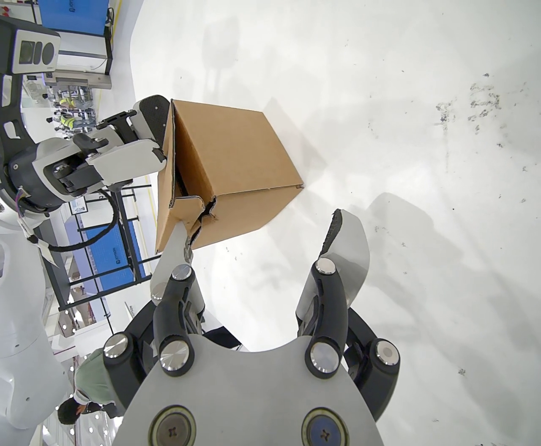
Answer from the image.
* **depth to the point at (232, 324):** 13 inches
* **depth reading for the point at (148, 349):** 3 inches
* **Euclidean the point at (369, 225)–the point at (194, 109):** 6 inches
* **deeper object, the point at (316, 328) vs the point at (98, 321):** The point at (98, 321)
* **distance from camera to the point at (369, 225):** 5 inches
